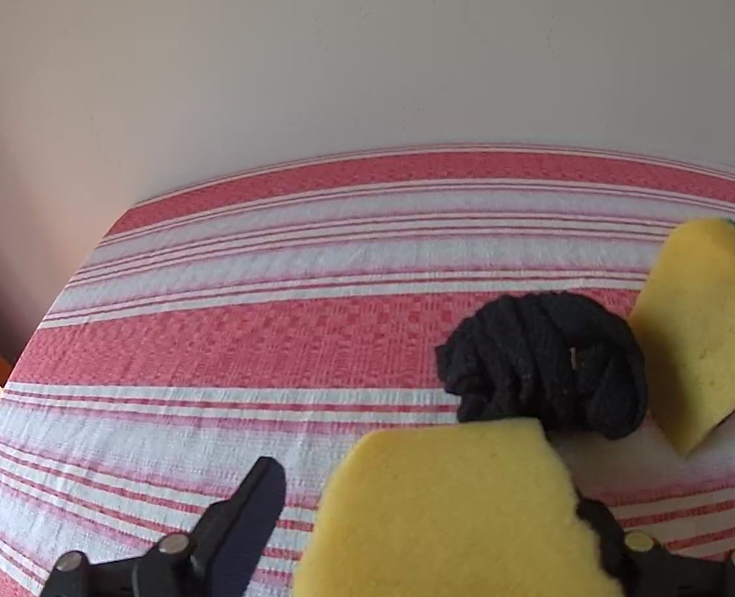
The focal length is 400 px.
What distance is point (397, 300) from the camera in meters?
0.18

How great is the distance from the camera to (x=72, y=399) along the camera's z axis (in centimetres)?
17.6

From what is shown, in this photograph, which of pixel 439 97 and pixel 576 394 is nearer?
pixel 576 394

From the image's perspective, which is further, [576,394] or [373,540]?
[576,394]

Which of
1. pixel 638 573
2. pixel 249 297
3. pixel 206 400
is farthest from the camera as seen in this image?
pixel 249 297

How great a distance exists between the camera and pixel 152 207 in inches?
13.52

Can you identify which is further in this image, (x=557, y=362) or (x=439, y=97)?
(x=439, y=97)

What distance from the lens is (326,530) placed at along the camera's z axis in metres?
0.07

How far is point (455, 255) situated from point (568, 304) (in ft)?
0.31

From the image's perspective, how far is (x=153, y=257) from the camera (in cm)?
26.5

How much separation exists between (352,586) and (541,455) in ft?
0.18

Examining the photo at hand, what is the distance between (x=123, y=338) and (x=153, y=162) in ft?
0.73

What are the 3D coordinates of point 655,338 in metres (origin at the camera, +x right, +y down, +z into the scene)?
(0.093, 0.010, 0.105)

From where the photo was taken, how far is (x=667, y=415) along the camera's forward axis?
0.337ft

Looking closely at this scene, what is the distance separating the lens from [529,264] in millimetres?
182

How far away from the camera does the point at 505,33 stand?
9.58 inches

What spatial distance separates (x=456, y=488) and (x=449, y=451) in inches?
0.49

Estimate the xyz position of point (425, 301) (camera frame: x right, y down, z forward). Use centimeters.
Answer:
(2.6, 0.1, 17.5)

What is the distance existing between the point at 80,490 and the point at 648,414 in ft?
0.78

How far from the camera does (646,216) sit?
202mm

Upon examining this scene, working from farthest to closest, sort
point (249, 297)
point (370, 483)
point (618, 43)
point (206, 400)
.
point (618, 43), point (249, 297), point (206, 400), point (370, 483)

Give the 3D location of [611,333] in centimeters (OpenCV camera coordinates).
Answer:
(6.8, 0.8, 9.8)

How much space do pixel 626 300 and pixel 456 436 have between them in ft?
0.39
